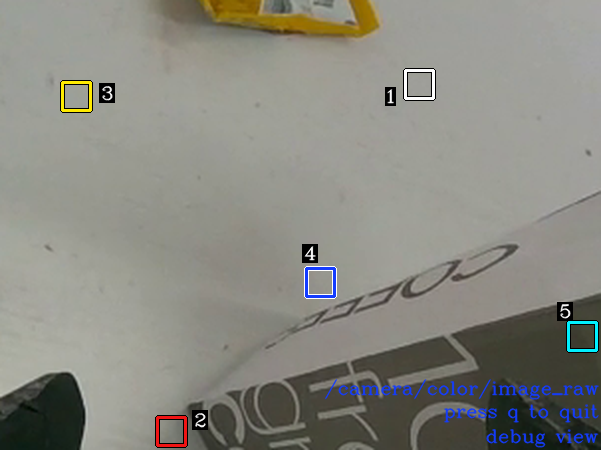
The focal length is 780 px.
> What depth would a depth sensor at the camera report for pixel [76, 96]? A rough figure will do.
0.38 m
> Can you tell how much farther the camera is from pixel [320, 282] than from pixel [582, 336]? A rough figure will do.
0.23 m
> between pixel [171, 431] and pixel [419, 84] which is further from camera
pixel [419, 84]
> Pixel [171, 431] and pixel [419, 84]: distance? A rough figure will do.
0.28 m
